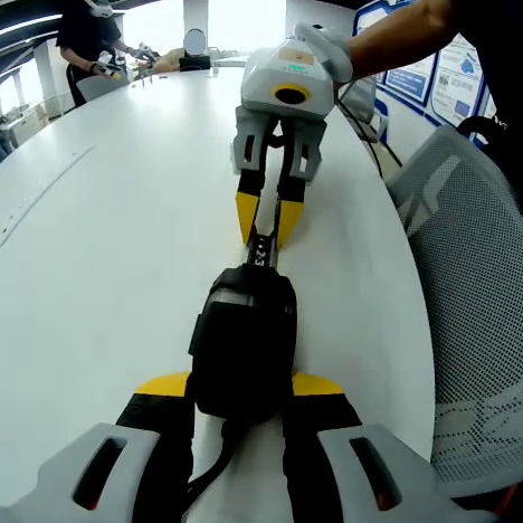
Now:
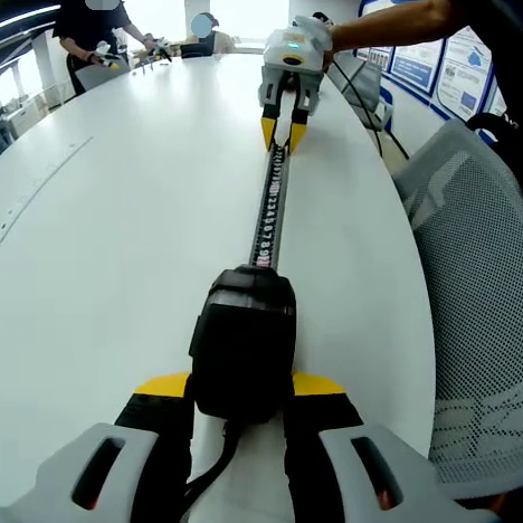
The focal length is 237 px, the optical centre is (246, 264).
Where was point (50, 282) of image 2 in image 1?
[51, 285]
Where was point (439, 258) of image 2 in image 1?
[435, 262]
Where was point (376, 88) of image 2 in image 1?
[371, 100]
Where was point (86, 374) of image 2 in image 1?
[85, 376]
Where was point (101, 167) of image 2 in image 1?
[102, 175]
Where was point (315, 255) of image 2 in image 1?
[312, 260]
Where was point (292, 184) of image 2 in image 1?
hidden
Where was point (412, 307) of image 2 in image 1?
[409, 309]
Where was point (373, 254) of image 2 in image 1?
[369, 258]
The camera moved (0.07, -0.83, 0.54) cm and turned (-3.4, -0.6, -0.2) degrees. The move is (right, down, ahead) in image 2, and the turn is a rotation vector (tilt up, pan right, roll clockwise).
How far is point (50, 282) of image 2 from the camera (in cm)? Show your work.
Same point in image 1: (51, 285)
Lens distortion: too large to triangulate
Depth by eye ≈ 19.3 cm
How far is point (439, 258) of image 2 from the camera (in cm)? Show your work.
Same point in image 1: (435, 262)
Lens distortion: too large to triangulate
Depth by eye ≈ 24.8 cm
